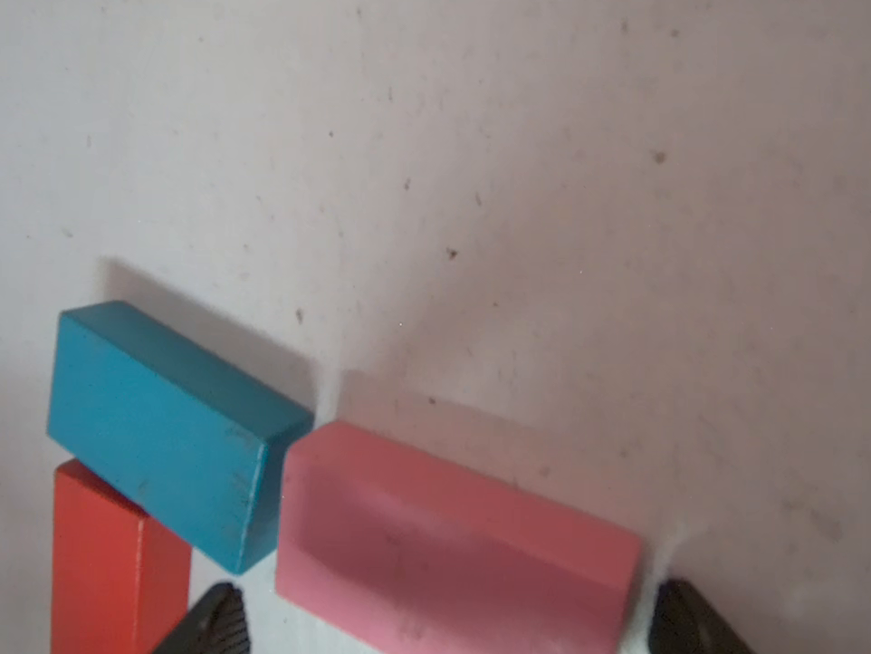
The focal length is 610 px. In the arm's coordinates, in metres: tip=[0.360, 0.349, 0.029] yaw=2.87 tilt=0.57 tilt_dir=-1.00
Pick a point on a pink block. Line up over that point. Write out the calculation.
Pink block: pixel (455, 574)
Going straight down, the gripper lands at: (469, 607)
Offset right in the picture ≈ -0.003 m
Offset up in the picture ≈ 0.003 m
Picture right, in the arm's axes = (cos(yaw), sin(yaw)) = (cos(2.87), sin(2.87)) = (-0.963, 0.268)
Picture up, in the arm's axes = (-sin(yaw), cos(yaw)) = (-0.268, -0.963)
Move = offset right · picture right + offset up · picture up = -0.003 · (-0.963, 0.268) + 0.003 · (-0.268, -0.963) = (0.002, -0.004) m
Target = tip + move = (0.360, 0.349) + (0.002, -0.004) = (0.362, 0.345) m
Distance to move = √(0.002² + (-0.004)²) = 0.004 m
Already lined up (within 0.02 m)? 0.004 < 0.02, so yes
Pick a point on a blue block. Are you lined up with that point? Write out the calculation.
Blue block: pixel (159, 424)
Going straight down, the gripper lands at: (469, 607)
Offset right in the picture ≈ -0.070 m
Offset up in the picture ≈ 0.017 m
Picture right, in the arm's axes = (cos(yaw), sin(yaw)) = (cos(2.87), sin(2.87)) = (-0.963, 0.268)
Picture up, in the arm's axes = (-sin(yaw), cos(yaw)) = (-0.268, -0.963)
Move = offset right · picture right + offset up · picture up = -0.070 · (-0.963, 0.268) + 0.017 · (-0.268, -0.963) = (0.063, -0.035) m
Target = tip + move = (0.360, 0.349) + (0.063, -0.035) = (0.423, 0.314) m
Distance to move = √(0.063² + (-0.035)²) = 0.072 m
Lined up (within 0.02 m)? 0.072 ≥ 0.02, so no
